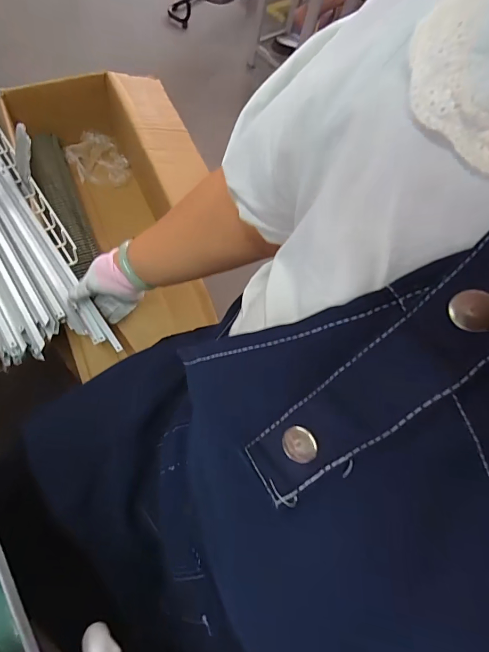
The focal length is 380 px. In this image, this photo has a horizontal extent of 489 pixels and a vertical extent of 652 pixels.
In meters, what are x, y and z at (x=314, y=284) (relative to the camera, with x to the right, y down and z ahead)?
(0.028, -0.020, 0.180)

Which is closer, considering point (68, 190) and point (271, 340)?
point (271, 340)

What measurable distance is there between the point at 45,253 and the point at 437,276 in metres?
0.574

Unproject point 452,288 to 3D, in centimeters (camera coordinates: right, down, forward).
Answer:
(6.9, -1.4, 14.8)

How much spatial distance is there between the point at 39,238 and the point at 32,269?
6.7 centimetres

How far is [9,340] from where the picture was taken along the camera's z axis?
467mm

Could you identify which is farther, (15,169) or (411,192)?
(15,169)

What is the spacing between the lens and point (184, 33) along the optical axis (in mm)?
1756

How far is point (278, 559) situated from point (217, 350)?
4.51 inches

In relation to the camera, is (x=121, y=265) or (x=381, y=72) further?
(x=121, y=265)

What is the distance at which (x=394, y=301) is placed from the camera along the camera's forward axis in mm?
159

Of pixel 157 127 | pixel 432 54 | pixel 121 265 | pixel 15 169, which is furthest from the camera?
pixel 157 127

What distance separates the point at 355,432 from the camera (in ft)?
0.525

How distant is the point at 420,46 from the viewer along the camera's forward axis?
0.145m

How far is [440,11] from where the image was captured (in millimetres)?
143

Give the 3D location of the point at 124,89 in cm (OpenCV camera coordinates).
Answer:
(-27.2, -52.5, 78.0)

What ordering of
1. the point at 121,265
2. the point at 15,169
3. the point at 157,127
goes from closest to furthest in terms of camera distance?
the point at 121,265 < the point at 15,169 < the point at 157,127

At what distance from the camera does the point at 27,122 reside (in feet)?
2.610

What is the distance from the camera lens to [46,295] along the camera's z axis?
521mm

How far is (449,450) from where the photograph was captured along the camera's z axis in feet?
0.507

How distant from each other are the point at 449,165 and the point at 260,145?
113 millimetres

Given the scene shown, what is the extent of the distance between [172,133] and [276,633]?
2.735 ft

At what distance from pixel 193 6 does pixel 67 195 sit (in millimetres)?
1564
